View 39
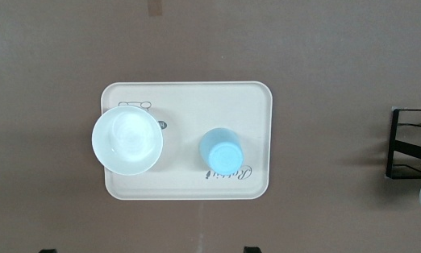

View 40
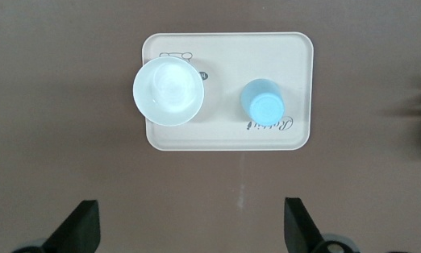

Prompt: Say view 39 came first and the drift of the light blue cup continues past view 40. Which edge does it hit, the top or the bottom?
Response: the top

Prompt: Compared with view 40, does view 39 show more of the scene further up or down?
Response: up

